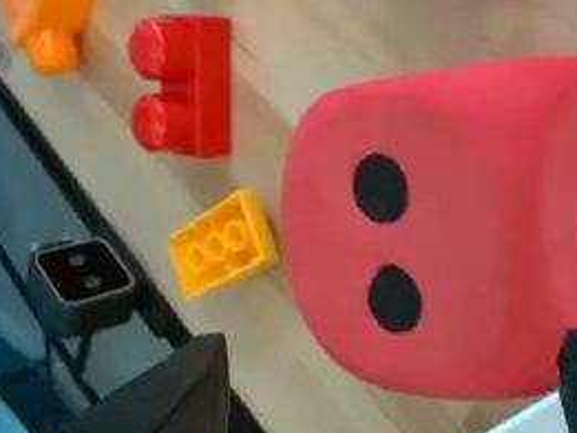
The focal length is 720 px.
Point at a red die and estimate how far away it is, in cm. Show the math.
Position in the image: (469, 206)
Edges: (457, 69), (485, 397)
Apparent size = √((485 − 457)² + (397 − 69)²) = 329 px
Physical size ≈ 7.7 cm
Depth = focal length × physical size ÷ apparent size = 720 × 7.7 ÷ 329 = 16.9 cm
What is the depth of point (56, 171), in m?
0.463
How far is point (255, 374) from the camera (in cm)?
35.6
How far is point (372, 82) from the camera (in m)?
0.178
